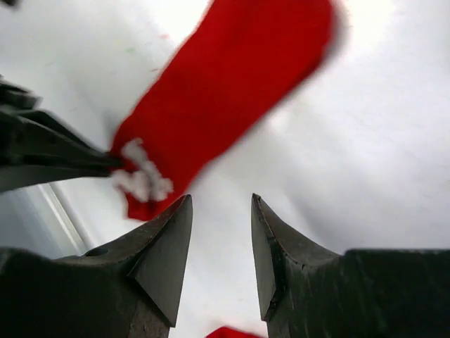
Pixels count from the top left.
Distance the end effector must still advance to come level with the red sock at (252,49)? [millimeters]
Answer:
91 millimeters.
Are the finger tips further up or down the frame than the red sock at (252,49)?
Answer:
Down.
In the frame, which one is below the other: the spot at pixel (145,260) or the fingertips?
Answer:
The spot at pixel (145,260).
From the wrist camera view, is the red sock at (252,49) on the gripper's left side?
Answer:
No.
